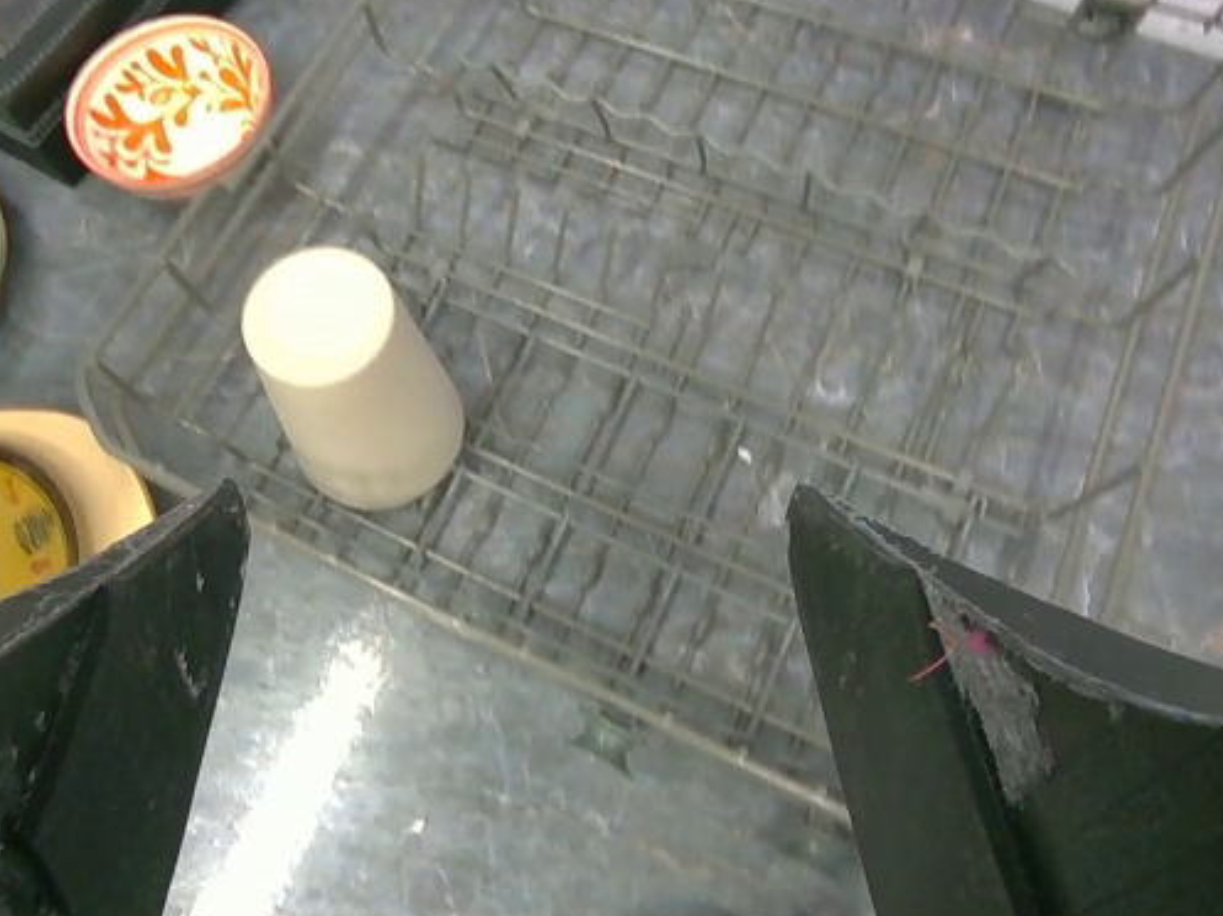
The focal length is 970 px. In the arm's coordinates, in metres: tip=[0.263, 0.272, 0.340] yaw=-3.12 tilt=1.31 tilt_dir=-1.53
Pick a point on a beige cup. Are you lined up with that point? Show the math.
Beige cup: pixel (365, 400)
Spot straight below the gripper: (582, 725)
Gap right in the image ≈ -0.079 m
Gap up in the image ≈ 0.112 m
Image right, in the arm's axes = (cos(yaw), sin(yaw)) = (cos(-3.12), sin(-3.12)) = (-1.000, -0.022)
Image up, in the arm's axes = (-sin(yaw), cos(yaw)) = (0.022, -1.000)
Move = gap right × image right + gap up × image up = -0.079 × (-1.000, -0.022) + 0.112 × (0.022, -1.000) = (0.081, -0.110) m
New position = tip + move = (0.263, 0.272) + (0.081, -0.110) = (0.344, 0.162) m
Length of the move = √(0.081² + (-0.110)²) = 0.137 m
Lined up (within 0.02 m)? 0.137 ≥ 0.02, so no
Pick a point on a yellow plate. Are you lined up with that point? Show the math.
Yellow plate: pixel (107, 501)
Spot straight below the gripper: (582, 725)
Gap right in the image ≈ -0.231 m
Gap up in the image ≈ 0.105 m
Image right, in the arm's axes = (cos(yaw), sin(yaw)) = (cos(-3.12), sin(-3.12)) = (-1.000, -0.022)
Image up, in the arm's axes = (-sin(yaw), cos(yaw)) = (0.022, -1.000)
Move = gap right × image right + gap up × image up = -0.231 × (-1.000, -0.022) + 0.105 × (0.022, -1.000) = (0.233, -0.100) m
New position = tip + move = (0.263, 0.272) + (0.233, -0.100) = (0.496, 0.172) m
Length of the move = √(0.233² + (-0.100)²) = 0.254 m
Lined up (within 0.02 m)? 0.254 ≥ 0.02, so no
